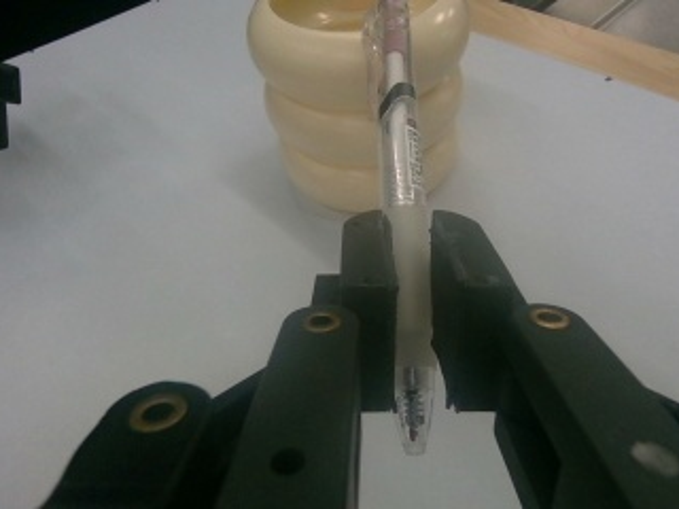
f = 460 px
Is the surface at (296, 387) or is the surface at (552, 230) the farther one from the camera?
the surface at (552, 230)
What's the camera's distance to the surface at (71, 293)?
0.245 m
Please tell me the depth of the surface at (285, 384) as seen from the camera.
0.061 m
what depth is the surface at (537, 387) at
0.062 m
